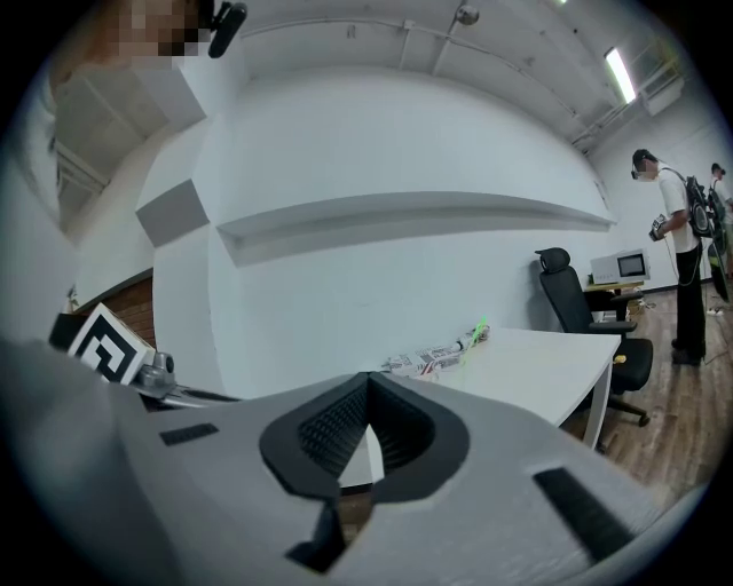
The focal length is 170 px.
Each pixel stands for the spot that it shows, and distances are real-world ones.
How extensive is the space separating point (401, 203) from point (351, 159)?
1.052 feet

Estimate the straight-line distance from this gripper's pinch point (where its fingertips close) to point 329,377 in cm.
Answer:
72.3

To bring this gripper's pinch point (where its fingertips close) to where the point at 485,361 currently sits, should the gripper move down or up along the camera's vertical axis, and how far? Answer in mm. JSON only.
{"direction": "down", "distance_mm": 203}

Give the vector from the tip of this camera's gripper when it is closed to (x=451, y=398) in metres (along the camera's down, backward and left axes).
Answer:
(0.001, 0.034, -0.048)

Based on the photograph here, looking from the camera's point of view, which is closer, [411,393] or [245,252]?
[411,393]

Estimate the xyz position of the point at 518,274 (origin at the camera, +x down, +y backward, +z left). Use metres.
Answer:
(-0.103, -0.909, -0.971)

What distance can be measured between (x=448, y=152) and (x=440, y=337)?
1.016 metres

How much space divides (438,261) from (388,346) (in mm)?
493

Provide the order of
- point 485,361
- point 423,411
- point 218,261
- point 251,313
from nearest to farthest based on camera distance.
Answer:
point 423,411
point 485,361
point 218,261
point 251,313

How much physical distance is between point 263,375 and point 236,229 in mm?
702

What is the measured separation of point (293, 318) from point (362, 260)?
41.8 cm

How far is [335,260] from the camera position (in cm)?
79.9

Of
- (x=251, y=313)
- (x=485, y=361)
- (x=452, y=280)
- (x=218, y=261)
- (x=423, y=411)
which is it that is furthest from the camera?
(x=452, y=280)

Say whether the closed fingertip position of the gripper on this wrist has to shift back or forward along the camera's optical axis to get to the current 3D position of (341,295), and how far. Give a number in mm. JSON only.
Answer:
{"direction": "forward", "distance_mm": 672}

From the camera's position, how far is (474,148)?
0.818 m

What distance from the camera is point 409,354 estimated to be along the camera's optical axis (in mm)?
732

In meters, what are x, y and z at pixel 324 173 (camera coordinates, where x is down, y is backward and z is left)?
(-0.522, -0.677, 0.192)

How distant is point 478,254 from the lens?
888mm

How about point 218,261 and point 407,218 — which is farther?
point 407,218

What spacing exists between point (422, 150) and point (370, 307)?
87.2 centimetres

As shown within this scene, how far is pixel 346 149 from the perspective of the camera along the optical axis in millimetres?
707

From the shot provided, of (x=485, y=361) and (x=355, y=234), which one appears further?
(x=355, y=234)

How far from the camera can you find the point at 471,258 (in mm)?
879

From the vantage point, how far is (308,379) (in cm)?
71.2

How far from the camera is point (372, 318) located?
2.550 ft

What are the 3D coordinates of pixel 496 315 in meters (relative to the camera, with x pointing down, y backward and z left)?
(0.145, -0.848, -0.733)

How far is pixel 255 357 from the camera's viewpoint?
2.301 feet
